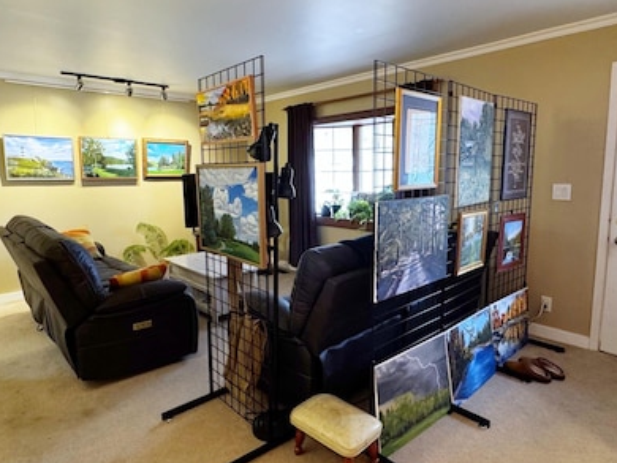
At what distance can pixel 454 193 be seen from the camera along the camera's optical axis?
2.43 m

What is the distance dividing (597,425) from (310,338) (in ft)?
5.54

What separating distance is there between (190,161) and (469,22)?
165 inches

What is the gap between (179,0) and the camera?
2.55m

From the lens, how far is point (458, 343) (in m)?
2.47

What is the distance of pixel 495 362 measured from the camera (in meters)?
2.83

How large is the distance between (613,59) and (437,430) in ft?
9.12

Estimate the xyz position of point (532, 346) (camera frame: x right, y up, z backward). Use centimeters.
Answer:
(180, -92, -323)

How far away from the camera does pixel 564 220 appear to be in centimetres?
316

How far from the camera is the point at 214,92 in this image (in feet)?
7.42

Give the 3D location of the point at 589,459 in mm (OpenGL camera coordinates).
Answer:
(1397, -1126, -2003)

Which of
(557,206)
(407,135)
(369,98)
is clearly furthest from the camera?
(369,98)

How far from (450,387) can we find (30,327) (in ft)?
12.3

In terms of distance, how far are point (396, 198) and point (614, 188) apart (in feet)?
6.46

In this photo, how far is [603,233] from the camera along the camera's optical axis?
117 inches

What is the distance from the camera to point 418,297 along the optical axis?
2.31 metres

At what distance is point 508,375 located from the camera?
283 cm

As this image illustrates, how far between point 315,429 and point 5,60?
4383mm

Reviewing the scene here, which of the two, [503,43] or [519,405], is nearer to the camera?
[519,405]

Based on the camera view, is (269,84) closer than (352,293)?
No

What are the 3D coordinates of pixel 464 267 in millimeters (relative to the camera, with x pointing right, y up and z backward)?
(962, -219, -2482)

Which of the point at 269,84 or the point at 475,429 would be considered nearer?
the point at 475,429

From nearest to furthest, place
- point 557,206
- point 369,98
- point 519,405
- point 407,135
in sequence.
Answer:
point 407,135 → point 519,405 → point 557,206 → point 369,98
